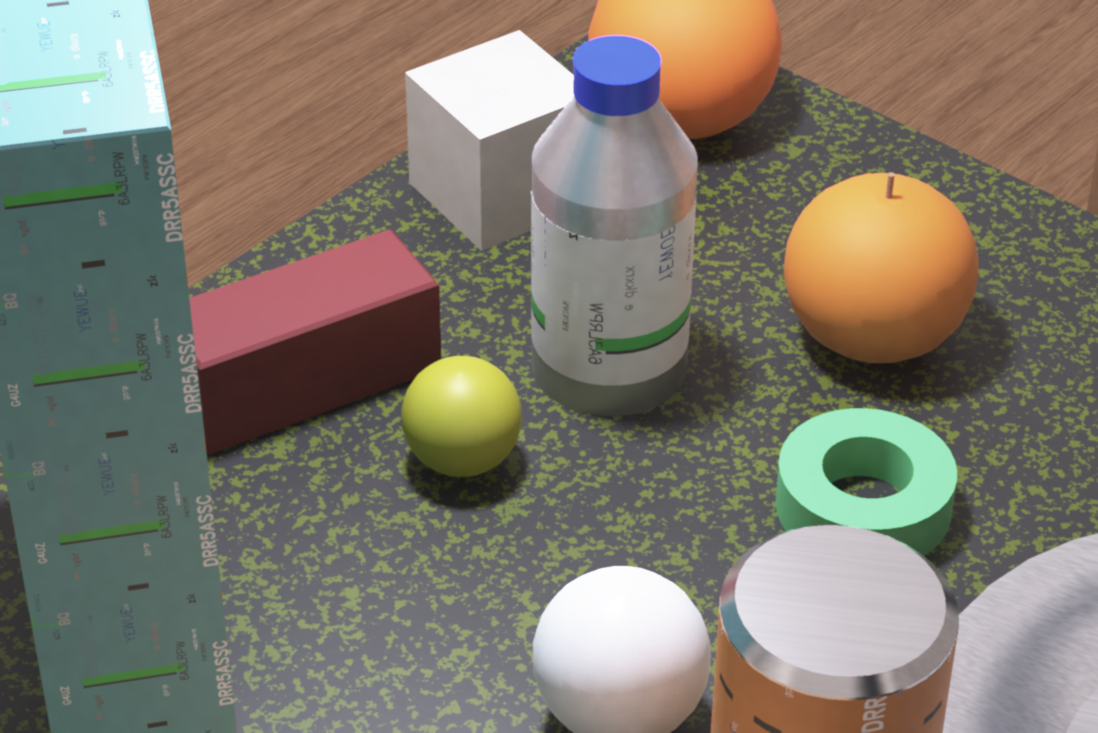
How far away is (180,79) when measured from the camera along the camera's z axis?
2719 mm

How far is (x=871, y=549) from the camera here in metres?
0.732

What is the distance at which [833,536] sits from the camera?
0.736 meters

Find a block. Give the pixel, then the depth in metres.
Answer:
(312, 337), 0.931 metres

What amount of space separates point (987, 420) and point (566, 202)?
7.16 inches

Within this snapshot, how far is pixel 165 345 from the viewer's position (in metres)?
0.656

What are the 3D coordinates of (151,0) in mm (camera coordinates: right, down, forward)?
(-432, -398, 2833)

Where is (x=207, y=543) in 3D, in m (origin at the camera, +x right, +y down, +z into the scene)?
(-0.092, 0.048, 0.703)

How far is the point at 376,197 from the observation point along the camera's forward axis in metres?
1.058

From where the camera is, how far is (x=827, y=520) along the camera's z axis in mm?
890

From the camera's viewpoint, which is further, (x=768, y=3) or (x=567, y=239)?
(x=768, y=3)

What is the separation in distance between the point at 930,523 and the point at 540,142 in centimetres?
18.9

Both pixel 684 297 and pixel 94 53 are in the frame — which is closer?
pixel 94 53

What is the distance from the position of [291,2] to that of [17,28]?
2.214 meters

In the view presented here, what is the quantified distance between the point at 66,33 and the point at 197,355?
28.3 centimetres

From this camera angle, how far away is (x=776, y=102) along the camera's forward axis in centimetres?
111.0

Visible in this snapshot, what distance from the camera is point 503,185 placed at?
1.018 m

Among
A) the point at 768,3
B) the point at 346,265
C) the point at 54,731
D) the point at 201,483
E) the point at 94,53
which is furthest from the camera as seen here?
the point at 768,3

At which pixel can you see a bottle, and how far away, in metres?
(612, 238), 0.904 metres
